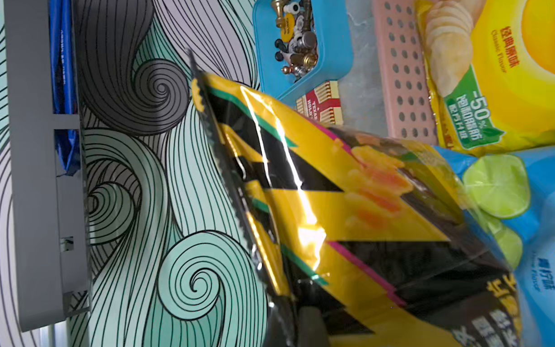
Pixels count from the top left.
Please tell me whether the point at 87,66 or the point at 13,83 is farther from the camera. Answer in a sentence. Looking at the point at 87,66 and the point at 13,83, the one further back is the point at 87,66.
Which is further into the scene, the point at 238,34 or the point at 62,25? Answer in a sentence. Depth comparison of the point at 238,34 and the point at 62,25: the farther is the point at 238,34.
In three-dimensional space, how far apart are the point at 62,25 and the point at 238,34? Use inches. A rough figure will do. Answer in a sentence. In the real scene, the point at 62,25 and the point at 238,34 are separated by 13 inches, point to point.
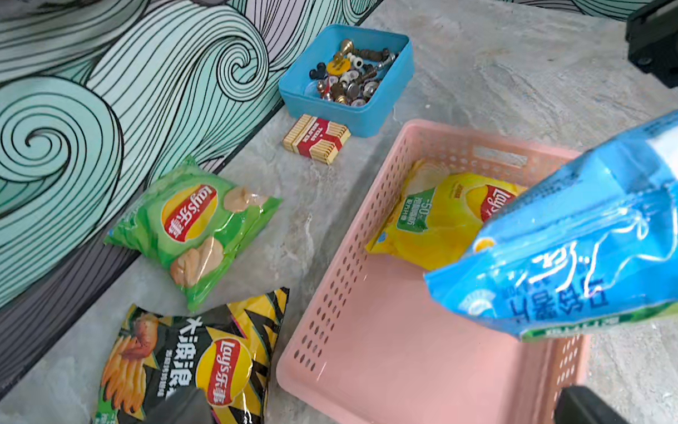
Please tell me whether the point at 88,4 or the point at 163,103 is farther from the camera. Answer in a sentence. Looking at the point at 88,4 and the point at 163,103, the one further back is the point at 163,103.
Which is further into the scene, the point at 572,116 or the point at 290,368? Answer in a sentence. Depth comparison of the point at 572,116 and the point at 290,368: the farther is the point at 572,116.
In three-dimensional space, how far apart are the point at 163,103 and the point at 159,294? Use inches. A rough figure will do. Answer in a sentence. In the real scene, the point at 163,103 and the point at 159,294 are separated by 10 inches, point to point.
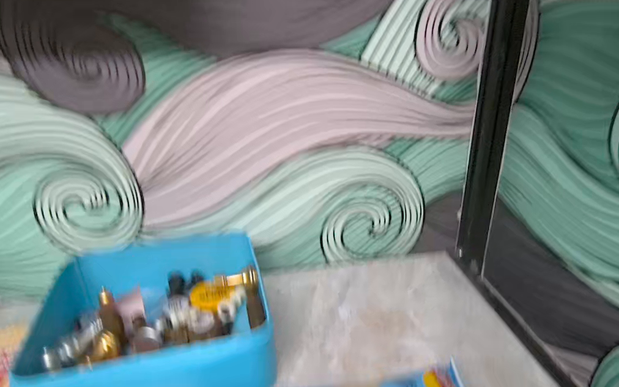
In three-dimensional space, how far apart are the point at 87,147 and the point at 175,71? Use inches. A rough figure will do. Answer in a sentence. In the real scene, the point at 87,147 and the point at 175,71 are separated by 5 inches, point to point.
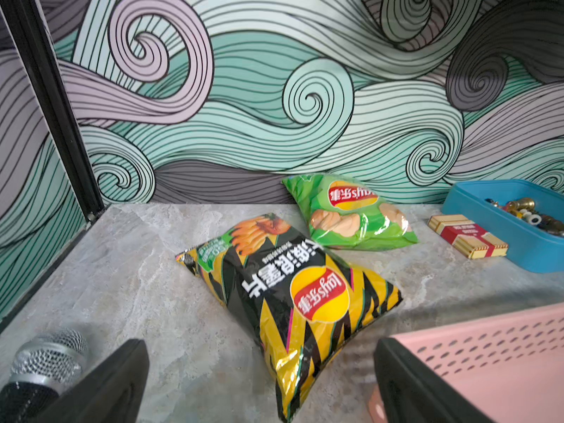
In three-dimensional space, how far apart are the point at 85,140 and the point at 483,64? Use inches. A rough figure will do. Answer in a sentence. In the real scene, the point at 85,140 and the point at 483,64 are separated by 30 inches, point to point.
